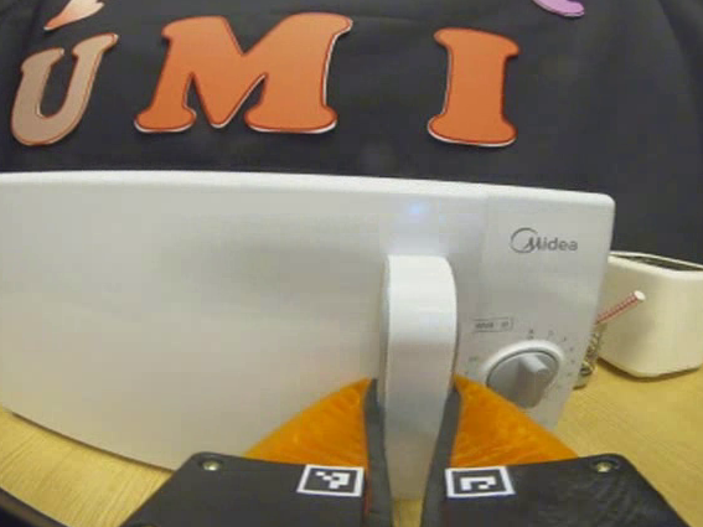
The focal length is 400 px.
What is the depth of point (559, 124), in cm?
77.3
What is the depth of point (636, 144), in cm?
74.7
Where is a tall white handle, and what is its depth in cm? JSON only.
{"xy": [420, 335], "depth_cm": 11.7}
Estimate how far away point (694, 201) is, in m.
0.703
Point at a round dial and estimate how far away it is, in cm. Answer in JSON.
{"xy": [526, 375], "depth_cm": 17.3}
